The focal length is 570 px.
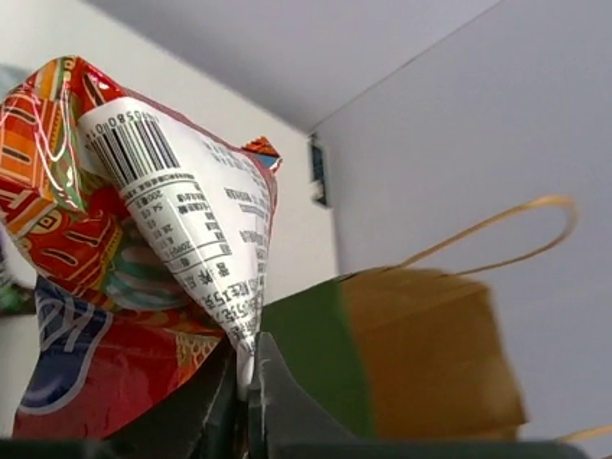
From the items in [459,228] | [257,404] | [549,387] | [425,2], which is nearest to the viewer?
[257,404]

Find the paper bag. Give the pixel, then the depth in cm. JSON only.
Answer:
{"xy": [423, 347], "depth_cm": 47.3}

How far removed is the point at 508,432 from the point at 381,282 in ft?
0.481

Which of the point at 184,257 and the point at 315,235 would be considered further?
the point at 315,235

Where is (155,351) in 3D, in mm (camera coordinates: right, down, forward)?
(-42, 34, 154)

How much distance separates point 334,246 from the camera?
0.811 metres

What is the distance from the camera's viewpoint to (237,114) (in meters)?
0.765

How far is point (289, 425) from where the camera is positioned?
83 mm

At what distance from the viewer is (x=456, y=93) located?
0.749 meters

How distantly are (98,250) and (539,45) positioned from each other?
672 millimetres

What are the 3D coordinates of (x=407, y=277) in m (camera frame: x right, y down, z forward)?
(0.072, 0.035, 0.406)

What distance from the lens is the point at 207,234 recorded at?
0.124 metres

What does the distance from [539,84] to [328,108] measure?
1.045 ft

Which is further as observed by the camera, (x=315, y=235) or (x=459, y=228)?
(x=315, y=235)

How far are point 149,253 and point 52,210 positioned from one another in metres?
0.025

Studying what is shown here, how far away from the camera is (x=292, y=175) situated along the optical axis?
80.3 centimetres

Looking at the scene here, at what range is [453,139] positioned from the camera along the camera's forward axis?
28.81 inches

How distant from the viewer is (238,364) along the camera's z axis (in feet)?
0.377

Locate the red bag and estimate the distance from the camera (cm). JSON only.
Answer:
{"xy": [149, 202], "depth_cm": 12.3}
